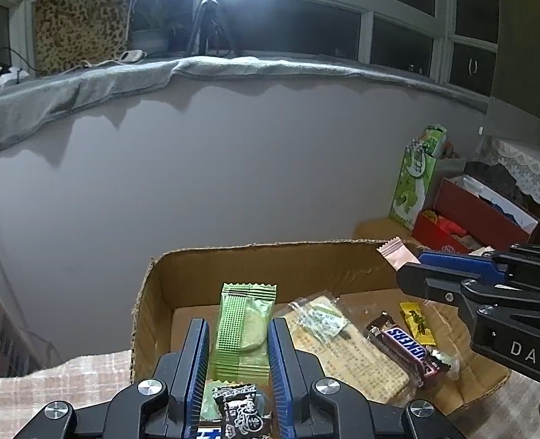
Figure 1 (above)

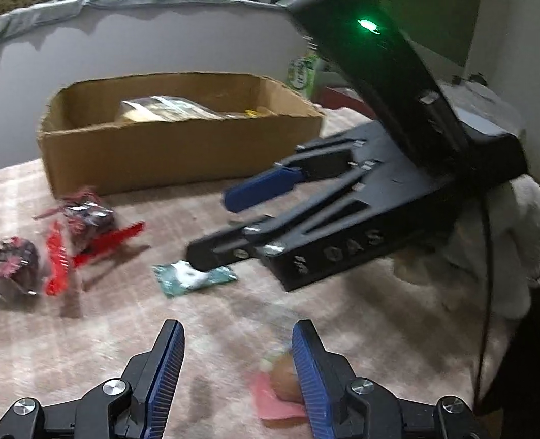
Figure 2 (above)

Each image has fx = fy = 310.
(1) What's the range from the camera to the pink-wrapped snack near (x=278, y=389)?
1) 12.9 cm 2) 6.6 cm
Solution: 1
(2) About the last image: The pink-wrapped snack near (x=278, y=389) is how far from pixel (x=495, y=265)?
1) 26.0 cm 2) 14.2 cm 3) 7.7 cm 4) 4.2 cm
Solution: 2
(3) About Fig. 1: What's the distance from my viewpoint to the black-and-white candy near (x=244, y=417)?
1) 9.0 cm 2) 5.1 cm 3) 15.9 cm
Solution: 3
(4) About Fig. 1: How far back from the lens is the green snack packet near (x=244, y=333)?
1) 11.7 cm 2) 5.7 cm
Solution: 1
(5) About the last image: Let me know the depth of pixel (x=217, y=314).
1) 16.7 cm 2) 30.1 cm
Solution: 1
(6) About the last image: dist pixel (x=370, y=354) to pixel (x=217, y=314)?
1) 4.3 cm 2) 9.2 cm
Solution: 2
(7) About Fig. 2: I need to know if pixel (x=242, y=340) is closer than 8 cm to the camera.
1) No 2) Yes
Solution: 1
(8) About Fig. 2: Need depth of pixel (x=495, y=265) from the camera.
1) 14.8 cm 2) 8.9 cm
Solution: 1
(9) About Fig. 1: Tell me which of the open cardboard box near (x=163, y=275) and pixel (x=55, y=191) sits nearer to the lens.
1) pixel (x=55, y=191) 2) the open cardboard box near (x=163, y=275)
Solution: 2
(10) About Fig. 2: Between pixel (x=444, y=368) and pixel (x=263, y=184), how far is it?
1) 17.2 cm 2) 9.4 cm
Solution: 1
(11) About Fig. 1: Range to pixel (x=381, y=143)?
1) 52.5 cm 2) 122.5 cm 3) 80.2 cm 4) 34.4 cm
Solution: 3
